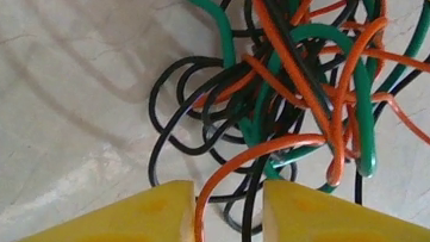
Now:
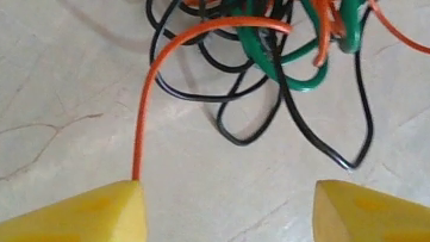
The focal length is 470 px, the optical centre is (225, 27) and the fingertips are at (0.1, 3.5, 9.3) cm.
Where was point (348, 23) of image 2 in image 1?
[364, 147]
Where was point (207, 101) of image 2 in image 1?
[214, 201]
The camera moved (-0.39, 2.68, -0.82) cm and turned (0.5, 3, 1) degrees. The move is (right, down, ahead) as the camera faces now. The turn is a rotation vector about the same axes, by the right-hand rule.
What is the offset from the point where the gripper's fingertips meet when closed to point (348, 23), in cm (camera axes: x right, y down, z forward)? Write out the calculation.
Match in image 1: (364, 147)
Lens distortion: small
Without the rotation = (364, 147) rotated by (-0.5, -3, -1) degrees = (340, 147)
Parallax in y = 147 − 23 = 124 px
Pixels from centre = 147 − 27 = 120 px
Depth = (focal length × move down − pixels from centre × move ahead) / parallax = (470 × 2.68 − 120 × (-0.82)) / 124 = (1259.6 − (-98.4)) / 124 = 1358 / 124 = 11.0 cm
Right of the camera = (x − centre x) × depth / focal length = (348 − 225) × 11.0 / 470 = 2.9 cm
Down from the camera = (y − centre y) × depth / focal length = (23 − 27) × 11.0 / 470 = -0.1 cm
From the fingertips = (right, down, depth) − fingertips = (2.9, -0.1, 11.0) − (0.1, 3.5, 9.3) = (2.8, -3.6, 1.7) cm
Would closing now pinch that exact spot? no
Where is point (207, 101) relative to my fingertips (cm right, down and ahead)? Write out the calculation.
Match in image 1: (214, 201)
Lens distortion: small
Without the rotation = (214, 201) rotated by (-0.5, -3, -1) degrees = (192, 206)
Parallax in y = 206 − 101 = 105 px
Pixels from centre = 206 − 27 = 179 px
Depth = (focal length × move down − pixels from centre × move ahead) / parallax = (470 × 2.68 − 179 × (-0.82)) / 105 = (1259.6 − (-146.78)) / 105 = 1406.38 / 105 = 13.4 cm
Right of the camera = (x − centre x) × depth / focal length = (207 − 225) × 13.4 / 470 = -0.5 cm
Down from the camera = (y − centre y) × depth / focal length = (101 − 27) × 13.4 / 470 = 2.1 cm
From the fingertips = (right, down, depth) − fingertips = (-0.5, 2.1, 13.4) − (0.1, 3.5, 9.3) = (-0.6, -1.4, 4.1) cm
Would closing now pinch that exact spot? no
